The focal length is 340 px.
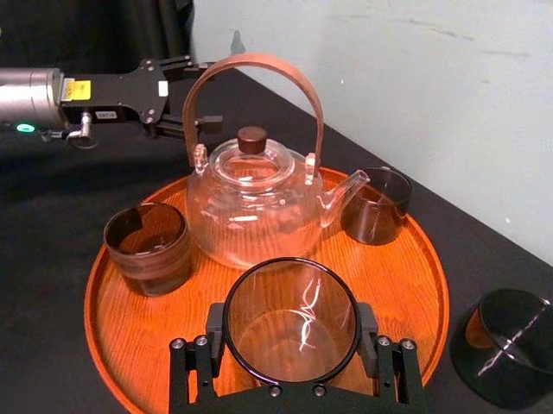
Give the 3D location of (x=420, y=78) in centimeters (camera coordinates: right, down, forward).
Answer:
(17.5, -16.6, 41.7)

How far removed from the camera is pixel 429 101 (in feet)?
1.367

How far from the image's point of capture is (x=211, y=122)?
34.0 cm

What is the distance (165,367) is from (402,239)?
0.859 ft

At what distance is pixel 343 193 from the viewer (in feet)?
1.080

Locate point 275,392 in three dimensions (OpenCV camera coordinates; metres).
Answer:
(-0.001, 0.066, 0.123)

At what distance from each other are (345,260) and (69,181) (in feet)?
1.219

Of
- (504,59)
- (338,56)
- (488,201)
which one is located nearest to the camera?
(504,59)

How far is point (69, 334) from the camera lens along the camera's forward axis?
0.284 m

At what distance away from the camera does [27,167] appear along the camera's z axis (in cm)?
47.2

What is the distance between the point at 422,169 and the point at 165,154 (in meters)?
0.368

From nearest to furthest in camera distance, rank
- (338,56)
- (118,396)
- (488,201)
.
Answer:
(118,396) → (488,201) → (338,56)

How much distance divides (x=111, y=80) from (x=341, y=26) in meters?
0.336

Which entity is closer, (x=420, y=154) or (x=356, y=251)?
(x=356, y=251)

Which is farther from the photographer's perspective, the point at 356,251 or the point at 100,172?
the point at 100,172

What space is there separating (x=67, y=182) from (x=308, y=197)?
1.099 feet

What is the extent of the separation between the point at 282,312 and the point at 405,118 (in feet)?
1.168

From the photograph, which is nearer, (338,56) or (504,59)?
(504,59)

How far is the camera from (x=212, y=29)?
33.90 inches

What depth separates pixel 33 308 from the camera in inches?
11.92

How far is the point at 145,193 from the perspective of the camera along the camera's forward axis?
433mm

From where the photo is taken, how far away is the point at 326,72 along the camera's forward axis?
559mm

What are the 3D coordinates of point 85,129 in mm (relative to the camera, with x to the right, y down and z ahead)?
(-179, -77, 314)
